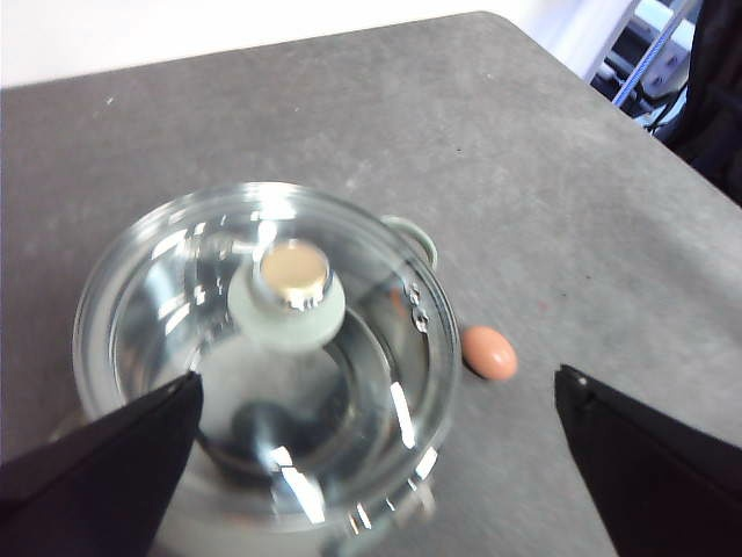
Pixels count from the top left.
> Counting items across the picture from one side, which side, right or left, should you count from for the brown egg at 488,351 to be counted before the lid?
right
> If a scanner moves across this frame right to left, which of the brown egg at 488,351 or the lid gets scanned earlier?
the brown egg
